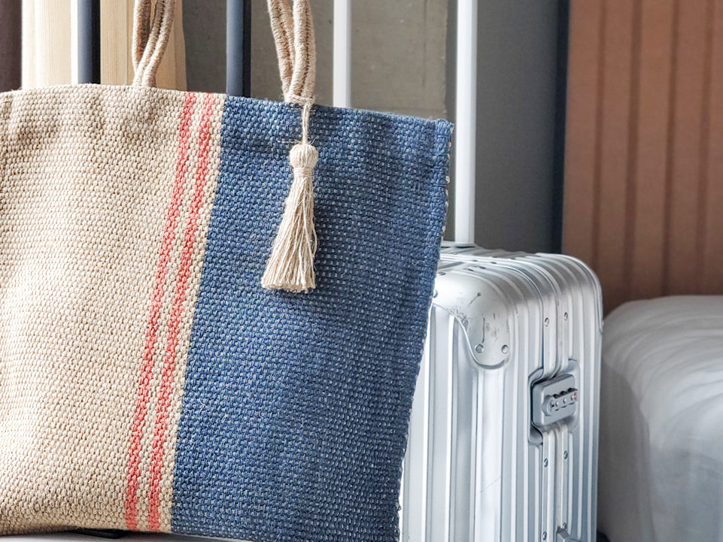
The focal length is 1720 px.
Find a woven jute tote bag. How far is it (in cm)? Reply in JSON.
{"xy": [198, 304], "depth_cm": 140.5}
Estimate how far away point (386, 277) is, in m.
1.424
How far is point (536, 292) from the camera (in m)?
1.743
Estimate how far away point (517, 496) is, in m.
1.705
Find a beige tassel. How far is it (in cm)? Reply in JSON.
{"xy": [296, 224], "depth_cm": 137.1}
